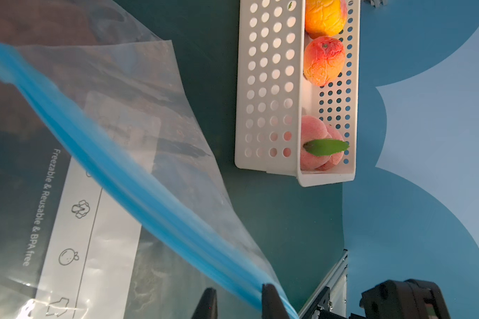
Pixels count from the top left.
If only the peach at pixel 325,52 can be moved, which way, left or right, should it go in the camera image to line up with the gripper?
left
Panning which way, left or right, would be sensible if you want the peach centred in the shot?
right
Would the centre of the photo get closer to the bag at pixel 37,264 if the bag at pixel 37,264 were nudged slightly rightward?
yes
